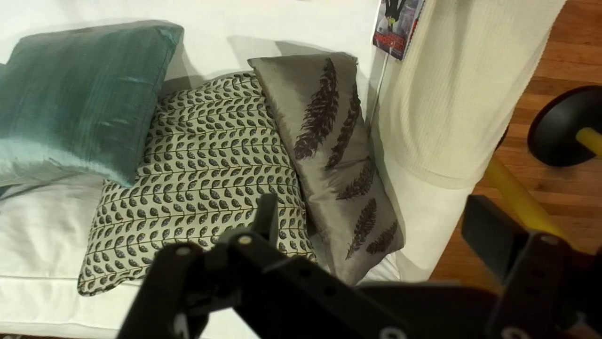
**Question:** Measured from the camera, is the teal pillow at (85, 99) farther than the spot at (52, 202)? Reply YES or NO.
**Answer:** NO

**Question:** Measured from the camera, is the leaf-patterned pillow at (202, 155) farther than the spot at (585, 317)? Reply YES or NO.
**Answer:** YES

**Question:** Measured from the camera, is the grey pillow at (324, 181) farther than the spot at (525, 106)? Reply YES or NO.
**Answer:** NO

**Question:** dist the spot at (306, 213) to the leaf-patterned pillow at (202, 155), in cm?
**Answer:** 25.8 cm

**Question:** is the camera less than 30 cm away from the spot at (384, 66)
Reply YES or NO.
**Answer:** NO

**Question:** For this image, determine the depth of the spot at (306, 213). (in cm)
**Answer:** 76.3 cm

